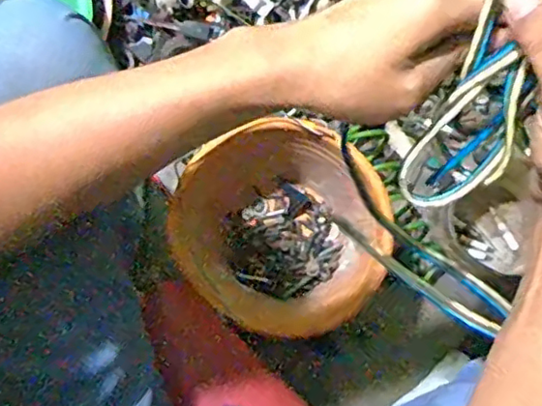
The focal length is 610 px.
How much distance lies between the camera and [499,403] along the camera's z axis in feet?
1.08

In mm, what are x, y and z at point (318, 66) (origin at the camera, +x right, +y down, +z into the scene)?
(25, -71, 319)

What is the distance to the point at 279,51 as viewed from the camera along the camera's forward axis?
337 millimetres

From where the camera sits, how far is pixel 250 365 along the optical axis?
65.5 centimetres

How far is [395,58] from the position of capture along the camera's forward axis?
12.56 inches

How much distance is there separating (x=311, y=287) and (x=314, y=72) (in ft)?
1.77

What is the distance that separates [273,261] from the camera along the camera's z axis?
0.83 m

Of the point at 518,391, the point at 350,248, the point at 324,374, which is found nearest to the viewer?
the point at 518,391

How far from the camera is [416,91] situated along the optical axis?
1.067ft

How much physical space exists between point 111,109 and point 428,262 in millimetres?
624

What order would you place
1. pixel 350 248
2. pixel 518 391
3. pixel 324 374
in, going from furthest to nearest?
pixel 350 248 → pixel 324 374 → pixel 518 391

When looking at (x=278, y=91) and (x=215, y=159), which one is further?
(x=215, y=159)

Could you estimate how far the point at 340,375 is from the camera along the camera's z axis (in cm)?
66.5

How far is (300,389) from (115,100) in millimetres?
436

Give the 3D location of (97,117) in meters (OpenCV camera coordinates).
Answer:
(-0.093, -0.046, 0.322)

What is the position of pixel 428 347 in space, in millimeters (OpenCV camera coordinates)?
(165, 152, 649)

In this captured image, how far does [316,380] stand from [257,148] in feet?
1.11

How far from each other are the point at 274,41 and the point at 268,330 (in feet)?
1.35

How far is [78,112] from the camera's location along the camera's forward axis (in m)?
0.32

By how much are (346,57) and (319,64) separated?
0.01 meters

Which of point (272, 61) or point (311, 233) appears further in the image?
point (311, 233)

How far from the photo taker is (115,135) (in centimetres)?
32.5

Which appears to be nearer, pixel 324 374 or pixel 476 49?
pixel 476 49
